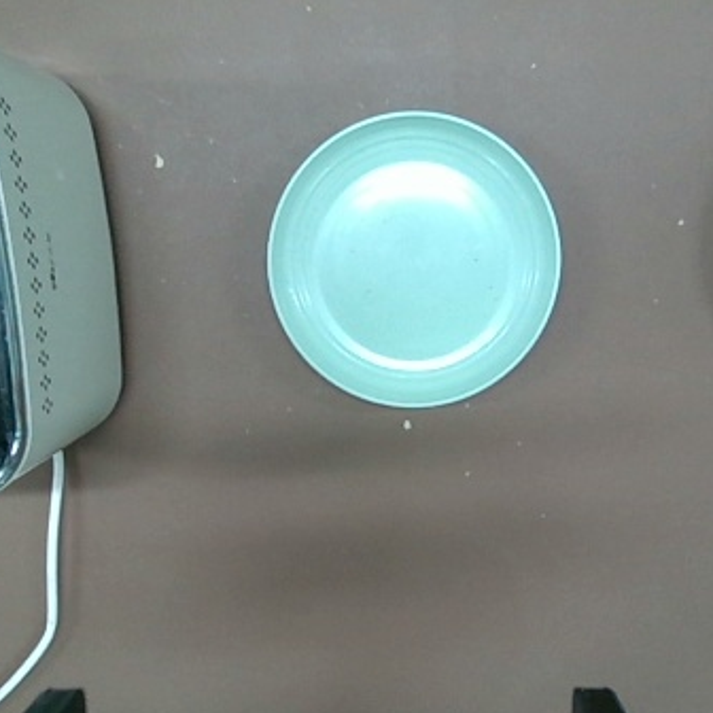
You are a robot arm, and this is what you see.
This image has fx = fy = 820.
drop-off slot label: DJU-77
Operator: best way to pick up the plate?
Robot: Grip it by the rim and keep it level
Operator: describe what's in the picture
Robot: A mint-green plate sits on a brown surface dotted with crumbs, with part of a pale toaster and its white cord at the left and two dark gripper tips at the bottom edge.
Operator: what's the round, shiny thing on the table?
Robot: A mint-green plate
Operator: Which would the camera see as farther away: the mint-green plate at pixel <414, 257> or the toaster at pixel <39, 238>?
Robot: the mint-green plate
Operator: Do you know how wide the mint-green plate at pixel <414, 257> is?
Robot: 200 mm
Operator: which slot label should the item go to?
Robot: DJU-77
